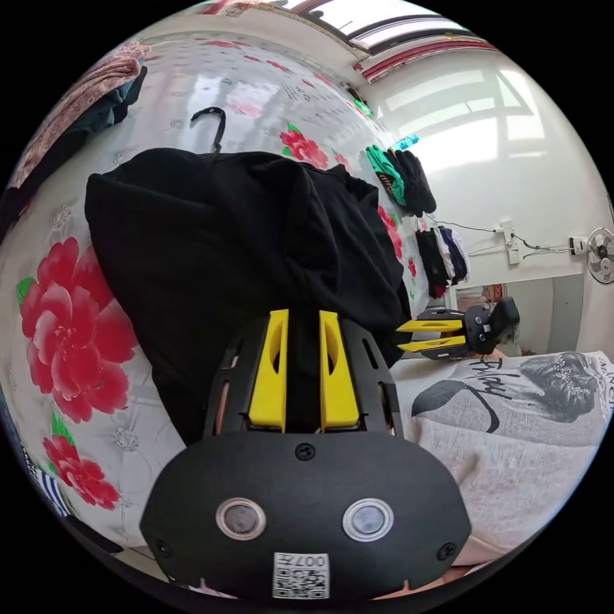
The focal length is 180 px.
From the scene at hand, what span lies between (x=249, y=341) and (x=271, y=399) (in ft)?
0.121

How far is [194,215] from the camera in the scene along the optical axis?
0.143 metres

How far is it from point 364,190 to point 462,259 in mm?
585

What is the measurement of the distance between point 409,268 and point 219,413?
694mm

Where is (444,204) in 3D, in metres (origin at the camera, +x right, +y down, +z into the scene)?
(0.956, -0.771, 0.922)

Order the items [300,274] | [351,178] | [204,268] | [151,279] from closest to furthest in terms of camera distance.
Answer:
[151,279]
[204,268]
[300,274]
[351,178]

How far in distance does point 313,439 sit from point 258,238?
184 mm

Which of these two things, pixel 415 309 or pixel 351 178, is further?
pixel 415 309

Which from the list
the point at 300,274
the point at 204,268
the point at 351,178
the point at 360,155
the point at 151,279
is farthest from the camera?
the point at 360,155

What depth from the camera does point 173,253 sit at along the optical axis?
0.133m

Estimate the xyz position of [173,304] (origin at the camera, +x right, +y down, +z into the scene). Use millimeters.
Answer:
(-120, -8, 131)

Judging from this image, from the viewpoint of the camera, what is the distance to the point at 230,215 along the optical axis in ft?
0.541

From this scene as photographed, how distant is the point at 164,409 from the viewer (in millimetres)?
133

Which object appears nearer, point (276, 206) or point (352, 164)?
point (276, 206)

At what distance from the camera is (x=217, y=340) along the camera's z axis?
15.7 centimetres

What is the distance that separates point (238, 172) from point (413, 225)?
34.41 inches

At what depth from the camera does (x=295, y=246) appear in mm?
189

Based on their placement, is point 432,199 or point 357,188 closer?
point 357,188

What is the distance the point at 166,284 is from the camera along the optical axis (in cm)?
12.7

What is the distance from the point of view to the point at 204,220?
0.152 metres

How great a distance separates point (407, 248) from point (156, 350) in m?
0.768

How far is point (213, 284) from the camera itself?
0.159 metres

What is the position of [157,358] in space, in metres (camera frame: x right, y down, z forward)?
(-0.130, 0.039, 0.117)
